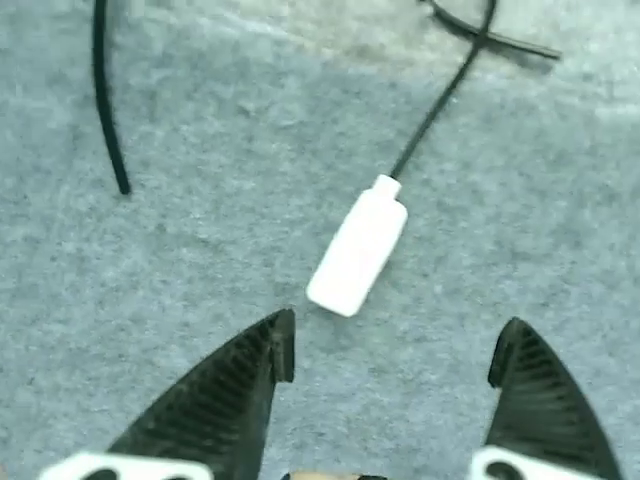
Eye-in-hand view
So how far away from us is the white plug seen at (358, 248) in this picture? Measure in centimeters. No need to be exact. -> 18
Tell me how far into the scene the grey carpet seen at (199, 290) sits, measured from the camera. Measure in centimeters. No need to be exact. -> 21
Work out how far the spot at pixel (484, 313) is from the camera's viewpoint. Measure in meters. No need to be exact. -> 0.21
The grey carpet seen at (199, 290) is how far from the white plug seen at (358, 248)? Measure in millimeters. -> 80
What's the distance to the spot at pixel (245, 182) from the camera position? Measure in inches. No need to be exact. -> 8
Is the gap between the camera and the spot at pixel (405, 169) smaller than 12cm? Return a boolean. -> false
